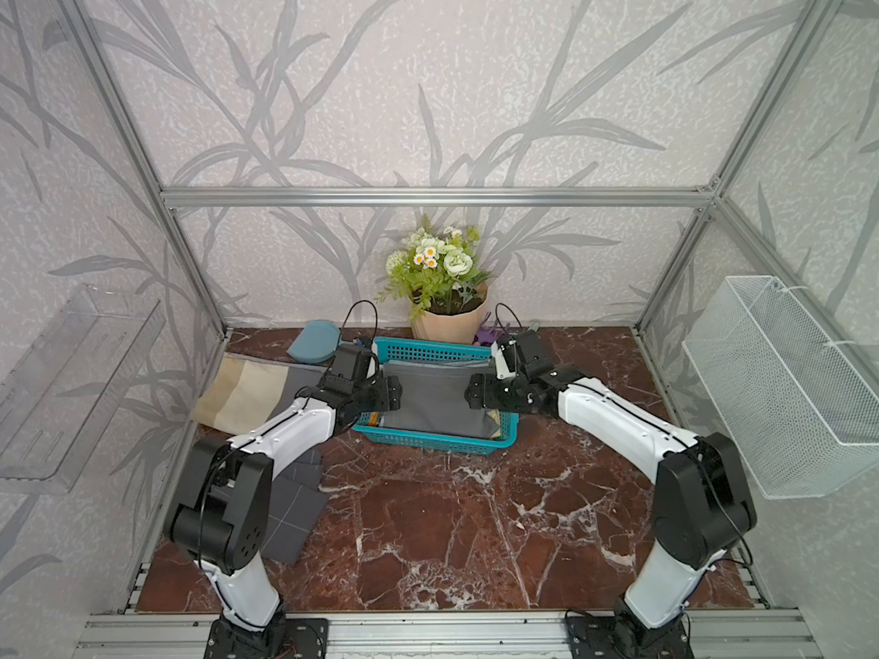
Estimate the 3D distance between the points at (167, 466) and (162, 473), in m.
0.021
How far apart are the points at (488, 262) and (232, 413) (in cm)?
71.9
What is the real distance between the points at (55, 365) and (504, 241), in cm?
93.1
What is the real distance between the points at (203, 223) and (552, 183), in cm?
79.2
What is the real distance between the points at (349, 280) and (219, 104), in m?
0.469
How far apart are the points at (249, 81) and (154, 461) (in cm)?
79.9
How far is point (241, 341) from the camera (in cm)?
121.3
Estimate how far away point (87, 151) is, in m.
0.778
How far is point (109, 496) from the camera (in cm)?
83.5
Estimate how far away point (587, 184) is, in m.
0.972
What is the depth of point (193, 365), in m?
1.152
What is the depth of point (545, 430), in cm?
102.6
